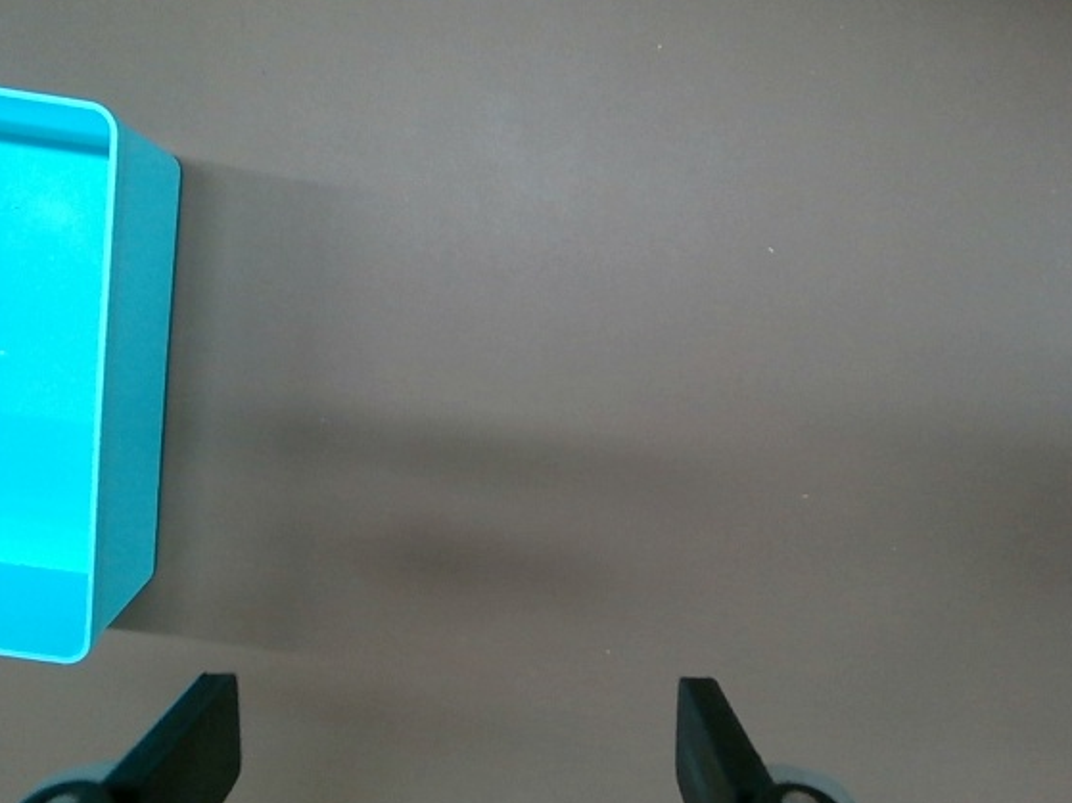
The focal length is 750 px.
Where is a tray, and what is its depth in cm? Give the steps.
Pixel: (127, 361)
Endpoints: (35, 94), (35, 660)
Span in pixels = 660 − 94 = 566 px
True span ≈ 32.2 cm
Depth = focal length × true span ÷ span in pixels = 750 × 32.2 ÷ 566 = 42.7 cm
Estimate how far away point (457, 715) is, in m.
0.56
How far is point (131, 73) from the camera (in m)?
0.48
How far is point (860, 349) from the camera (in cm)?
51.2
